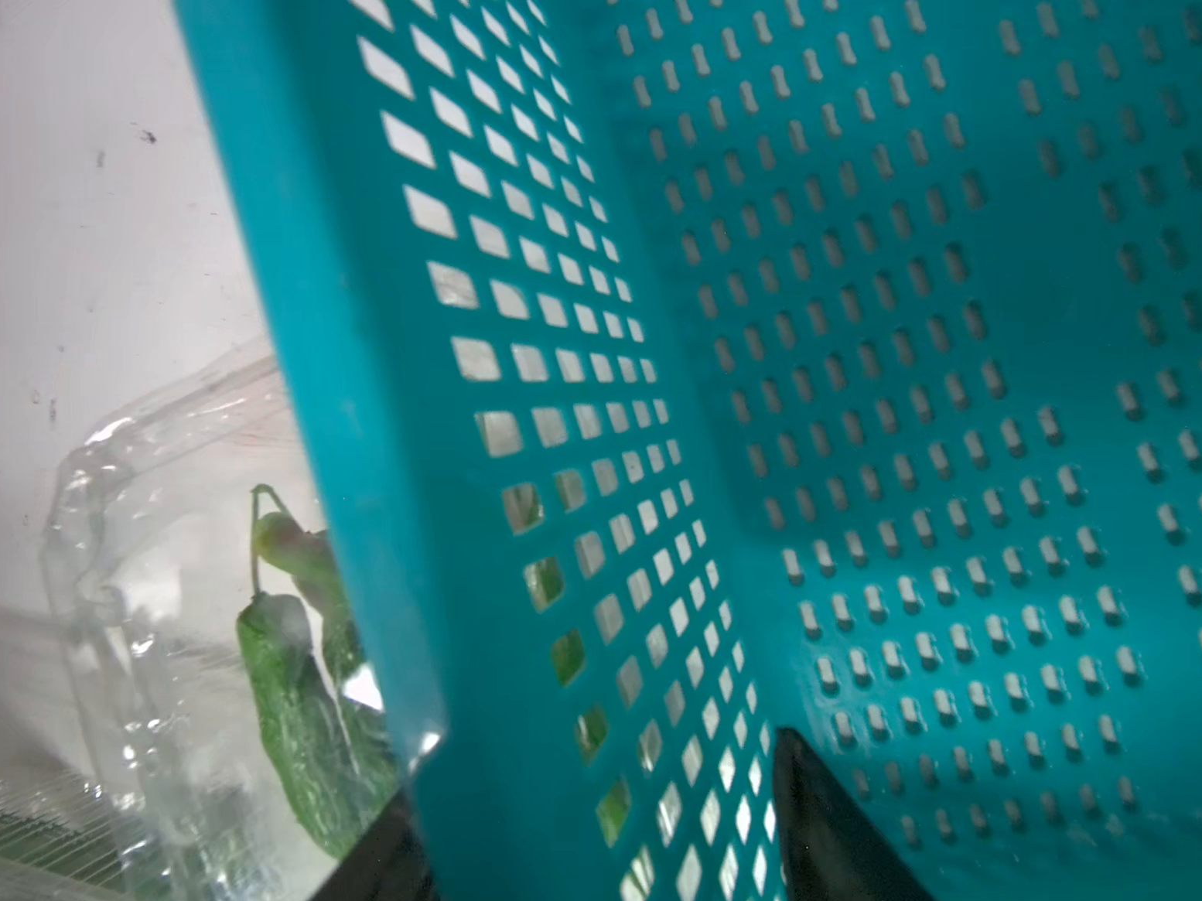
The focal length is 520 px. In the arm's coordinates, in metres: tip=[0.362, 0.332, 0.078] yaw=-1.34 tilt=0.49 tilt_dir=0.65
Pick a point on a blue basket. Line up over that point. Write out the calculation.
Blue basket: at (821, 339)
Spot straight below the gripper: (669, 635)
Error right in the picture ≈ 0.042 m
Error up in the picture ≈ 0.082 m
Picture right, in the arm's axes = (cos(yaw), sin(yaw)) = (cos(-1.34), sin(-1.34)) = (0.229, -0.973)
Picture up, in the arm's axes = (-sin(yaw), cos(yaw)) = (0.973, 0.229)
Move = error right * picture right + error up * picture up = 0.042 * (0.229, -0.973) + 0.082 * (0.973, 0.229) = (0.089, -0.022) m
Target = tip + move = (0.362, 0.332) + (0.089, -0.022) = (0.451, 0.310) m
Distance to move = sqrt(0.089^2 + (-0.022)^2) = 0.092 m
Lined up already (within 0.02 m)? 0.092 >= 0.02, so no
